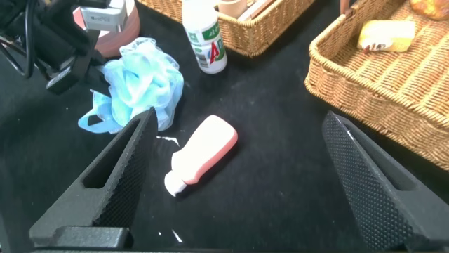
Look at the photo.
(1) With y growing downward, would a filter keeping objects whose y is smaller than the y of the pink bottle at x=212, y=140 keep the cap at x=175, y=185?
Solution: no
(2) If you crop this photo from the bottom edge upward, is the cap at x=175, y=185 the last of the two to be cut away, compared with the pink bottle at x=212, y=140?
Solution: no
